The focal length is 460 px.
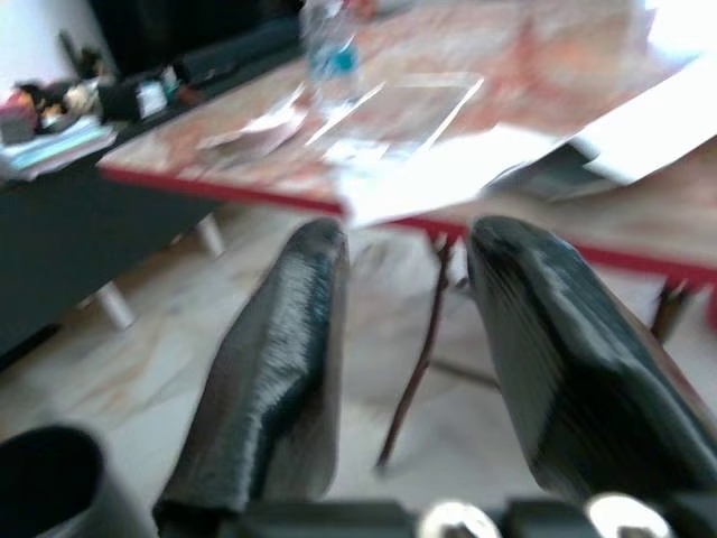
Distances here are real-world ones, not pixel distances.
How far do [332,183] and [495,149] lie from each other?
0.417 feet

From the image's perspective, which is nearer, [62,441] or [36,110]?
[62,441]

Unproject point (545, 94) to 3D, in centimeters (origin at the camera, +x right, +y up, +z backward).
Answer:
(17.4, 16.1, -42.0)

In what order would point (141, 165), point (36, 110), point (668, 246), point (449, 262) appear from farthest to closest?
point (36, 110), point (449, 262), point (141, 165), point (668, 246)

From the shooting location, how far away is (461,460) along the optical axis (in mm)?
899

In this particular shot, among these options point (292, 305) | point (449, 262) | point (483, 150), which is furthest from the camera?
point (449, 262)

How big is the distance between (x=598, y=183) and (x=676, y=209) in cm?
4.3

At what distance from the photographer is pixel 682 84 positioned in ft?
0.962

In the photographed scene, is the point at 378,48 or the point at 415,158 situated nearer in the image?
the point at 415,158

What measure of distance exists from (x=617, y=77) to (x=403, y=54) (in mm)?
307

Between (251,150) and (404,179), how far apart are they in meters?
0.176

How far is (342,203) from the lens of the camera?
32.9 cm

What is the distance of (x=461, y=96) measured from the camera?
0.449 metres

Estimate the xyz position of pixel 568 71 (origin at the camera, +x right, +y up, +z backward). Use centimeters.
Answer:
(21.9, 20.5, -46.9)

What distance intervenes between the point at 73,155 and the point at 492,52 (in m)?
0.931

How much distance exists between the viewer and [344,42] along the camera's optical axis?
1.510 feet

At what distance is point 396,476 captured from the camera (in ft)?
2.931

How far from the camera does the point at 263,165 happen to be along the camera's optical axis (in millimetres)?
401

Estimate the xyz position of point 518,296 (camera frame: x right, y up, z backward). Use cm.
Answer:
(2.5, -0.4, -7.0)

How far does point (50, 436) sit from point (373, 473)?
592mm

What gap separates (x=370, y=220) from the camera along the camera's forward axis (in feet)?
1.029

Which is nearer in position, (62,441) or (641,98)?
(641,98)

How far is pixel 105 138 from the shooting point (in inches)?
42.10
